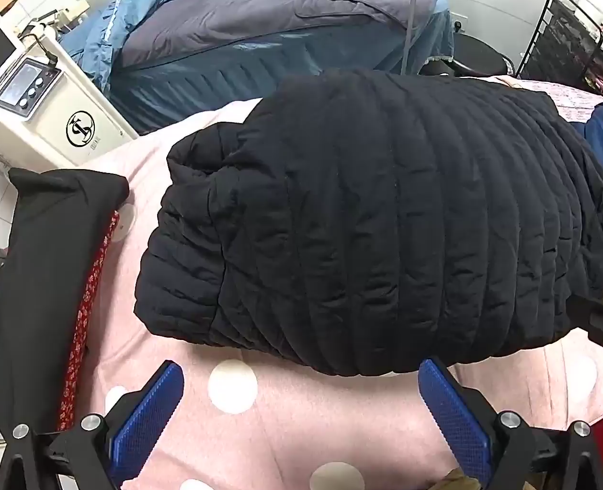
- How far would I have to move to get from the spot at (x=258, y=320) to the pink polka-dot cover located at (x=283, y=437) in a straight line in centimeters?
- 22.6 cm
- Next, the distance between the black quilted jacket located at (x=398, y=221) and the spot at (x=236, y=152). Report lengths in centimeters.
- 8.6 cm
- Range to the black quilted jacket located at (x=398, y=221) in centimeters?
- 13.4 cm
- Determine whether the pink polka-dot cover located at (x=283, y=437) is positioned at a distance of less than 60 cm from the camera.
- Yes
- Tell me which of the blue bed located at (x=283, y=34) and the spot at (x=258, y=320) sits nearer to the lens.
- The spot at (x=258, y=320)
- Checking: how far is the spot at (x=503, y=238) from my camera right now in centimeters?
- 13.2 cm
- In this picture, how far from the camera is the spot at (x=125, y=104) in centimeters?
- 118.2 cm
